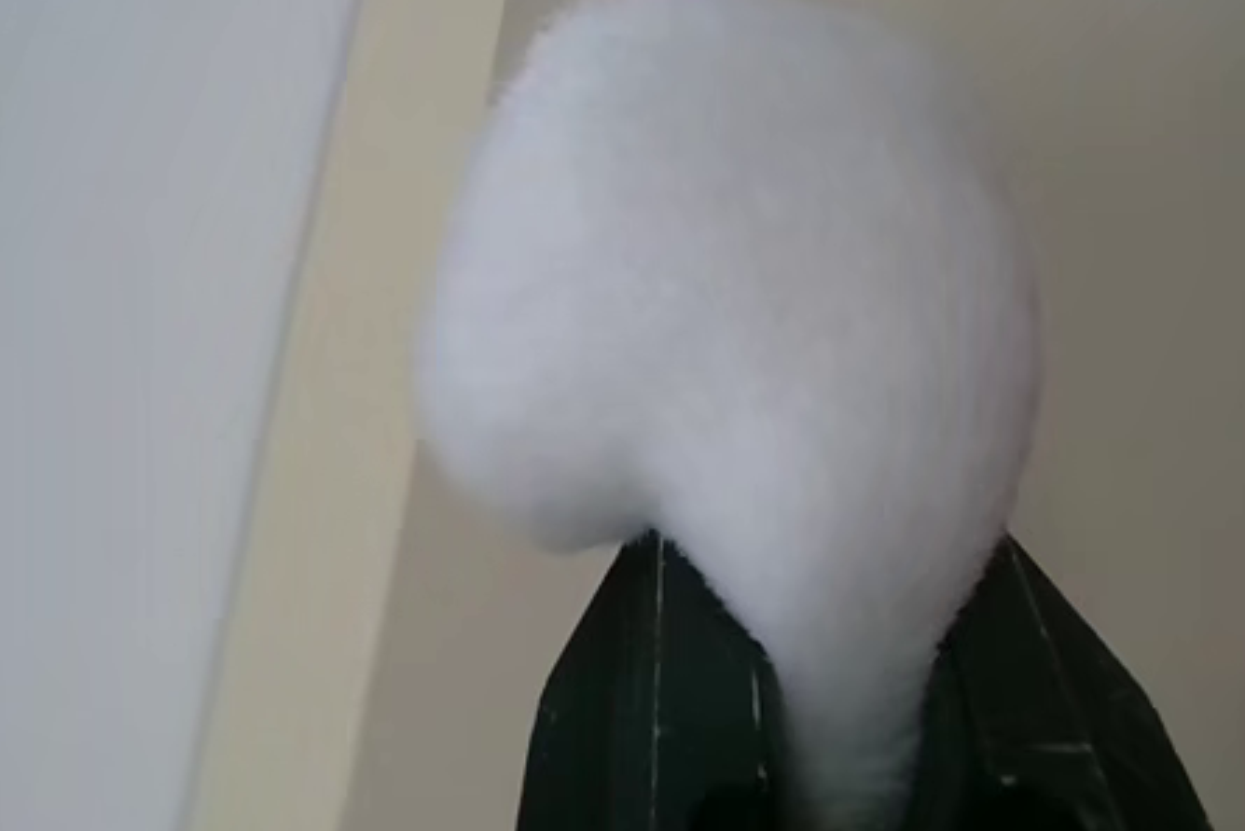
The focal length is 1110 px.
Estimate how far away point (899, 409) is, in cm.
6.3
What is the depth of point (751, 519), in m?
0.064
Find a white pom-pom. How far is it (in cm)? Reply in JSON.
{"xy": [734, 317], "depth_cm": 6.5}
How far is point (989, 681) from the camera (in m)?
0.062
